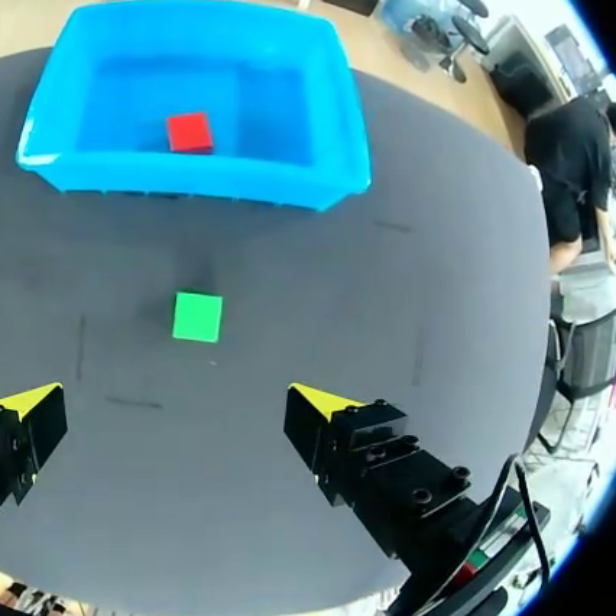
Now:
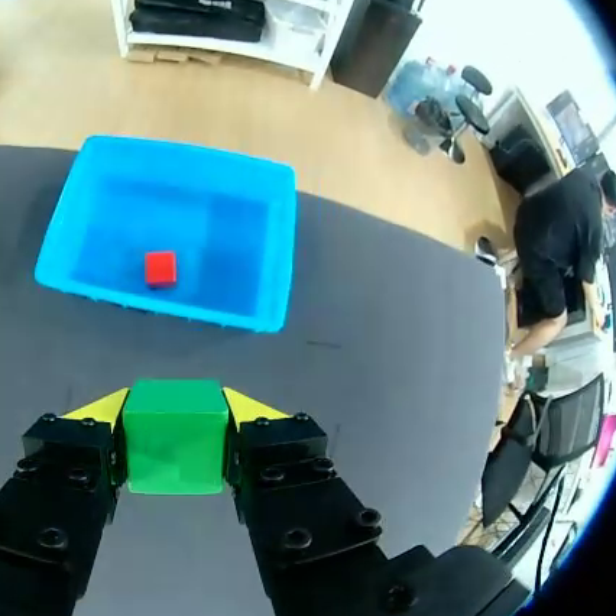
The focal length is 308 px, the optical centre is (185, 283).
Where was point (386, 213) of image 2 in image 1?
hidden
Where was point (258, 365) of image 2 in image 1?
[326, 251]
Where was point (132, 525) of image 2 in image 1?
[186, 491]
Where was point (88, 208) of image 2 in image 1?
[84, 88]
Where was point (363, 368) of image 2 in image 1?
[436, 255]
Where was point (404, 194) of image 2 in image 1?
hidden
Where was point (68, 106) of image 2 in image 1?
hidden
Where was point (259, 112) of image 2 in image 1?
hidden
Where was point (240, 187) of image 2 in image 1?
[269, 47]
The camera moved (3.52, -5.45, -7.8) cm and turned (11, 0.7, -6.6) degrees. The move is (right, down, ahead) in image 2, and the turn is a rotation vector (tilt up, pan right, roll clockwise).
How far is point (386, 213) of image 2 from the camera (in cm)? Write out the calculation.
In image 1: hidden, so can't triangulate
Depth ≈ 115.7 cm
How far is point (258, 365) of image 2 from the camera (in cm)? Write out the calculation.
In image 1: (326, 251)
Lens distortion: too large to triangulate
Depth ≈ 30.8 cm
